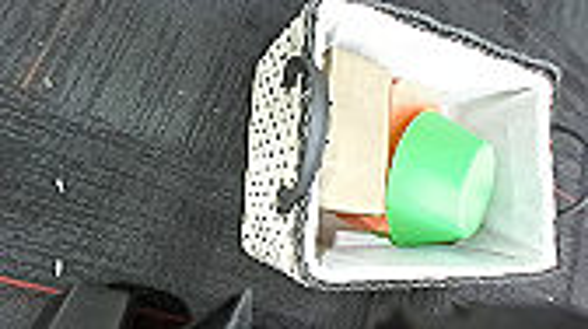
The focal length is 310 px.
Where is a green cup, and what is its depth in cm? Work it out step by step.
Position in the image: (442, 169)
Edges: (439, 117), (439, 239)
Size in the image = 239 - 117 = 122 px
Actual size ≈ 16.4 cm
Distance = focal length × actual size / size in the image = 310 × 16.4 / 122 = 41.7 cm
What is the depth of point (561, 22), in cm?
80.0
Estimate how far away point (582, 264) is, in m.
0.75
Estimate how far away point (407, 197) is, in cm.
40.4
